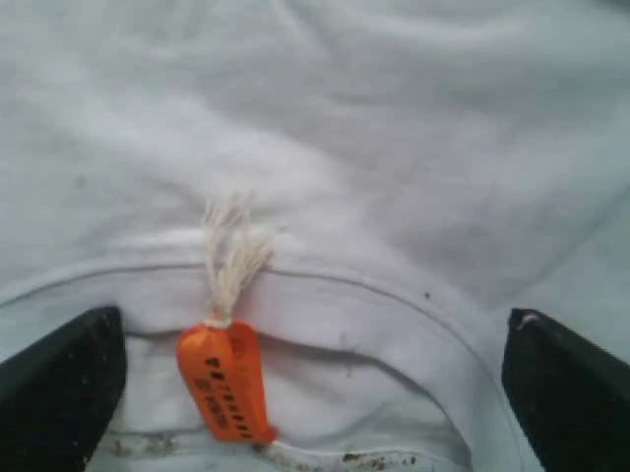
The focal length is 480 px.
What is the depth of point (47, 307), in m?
0.121
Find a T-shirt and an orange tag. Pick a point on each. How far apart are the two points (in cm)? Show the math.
T-shirt: at (427, 149), depth ≈ 11.9 cm
Orange tag: at (220, 359), depth ≈ 10.8 cm
Offset across the image ≈ 6.8 cm
Depth offset = 11.9 - 10.8 = 1.1 cm
Straight-line distance = √(offset across the image² + depth offset²) = √(6.8² + 1.1²) = 6.9 cm
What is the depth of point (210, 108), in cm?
10.9
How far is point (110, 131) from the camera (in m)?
0.108
